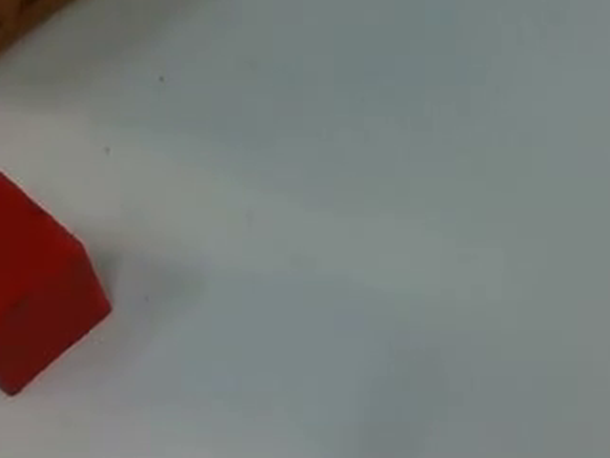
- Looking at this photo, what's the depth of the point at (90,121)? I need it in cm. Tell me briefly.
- Approximately 49.6 cm.
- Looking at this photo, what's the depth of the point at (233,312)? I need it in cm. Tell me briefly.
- Approximately 44.1 cm.
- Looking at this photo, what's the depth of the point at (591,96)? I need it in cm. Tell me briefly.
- Approximately 48.5 cm.
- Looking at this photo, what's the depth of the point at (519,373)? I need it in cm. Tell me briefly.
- Approximately 41.7 cm.
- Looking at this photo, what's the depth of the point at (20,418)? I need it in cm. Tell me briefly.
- Approximately 42.4 cm.
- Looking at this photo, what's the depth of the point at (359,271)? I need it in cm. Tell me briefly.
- Approximately 44.6 cm.
